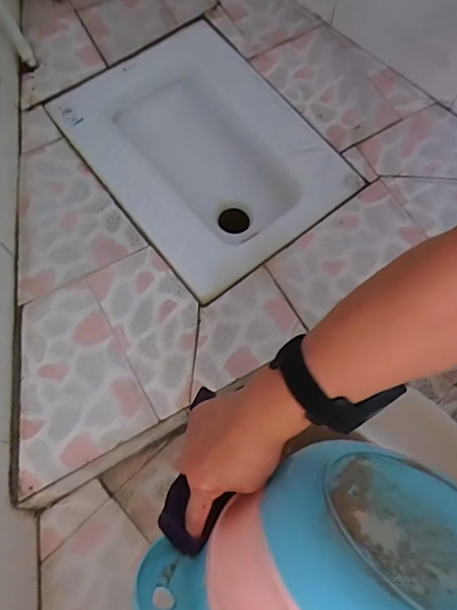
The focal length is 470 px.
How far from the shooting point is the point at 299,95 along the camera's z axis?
3.212 feet

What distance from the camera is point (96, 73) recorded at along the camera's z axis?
38.67 inches

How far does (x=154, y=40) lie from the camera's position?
996mm

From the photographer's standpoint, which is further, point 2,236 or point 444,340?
point 2,236

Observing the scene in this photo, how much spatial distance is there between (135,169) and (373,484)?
720 millimetres

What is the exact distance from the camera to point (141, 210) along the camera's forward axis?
886 millimetres

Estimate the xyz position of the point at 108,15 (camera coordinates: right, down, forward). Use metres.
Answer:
(-0.262, -0.629, 1.025)

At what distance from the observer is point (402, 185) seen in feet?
3.056

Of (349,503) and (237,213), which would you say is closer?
(349,503)

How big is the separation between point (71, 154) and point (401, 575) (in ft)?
2.877

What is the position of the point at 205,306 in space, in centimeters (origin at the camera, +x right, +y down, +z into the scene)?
(-4.1, 0.3, 83.9)

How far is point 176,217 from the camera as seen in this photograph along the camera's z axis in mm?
881

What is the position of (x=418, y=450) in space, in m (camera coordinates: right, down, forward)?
(0.227, 0.173, 0.562)

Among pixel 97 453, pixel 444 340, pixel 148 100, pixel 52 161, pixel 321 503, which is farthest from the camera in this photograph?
pixel 148 100

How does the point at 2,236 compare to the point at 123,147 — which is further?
the point at 123,147

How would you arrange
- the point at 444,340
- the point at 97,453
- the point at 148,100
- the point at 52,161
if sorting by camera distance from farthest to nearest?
the point at 148,100
the point at 52,161
the point at 97,453
the point at 444,340

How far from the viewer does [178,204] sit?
895mm

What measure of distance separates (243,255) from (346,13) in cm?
53.3

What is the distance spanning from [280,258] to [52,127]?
1.711ft

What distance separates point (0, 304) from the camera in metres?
0.802

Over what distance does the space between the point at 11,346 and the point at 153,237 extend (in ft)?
1.015

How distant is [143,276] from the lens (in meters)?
0.851

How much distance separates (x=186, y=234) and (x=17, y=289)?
0.312 meters
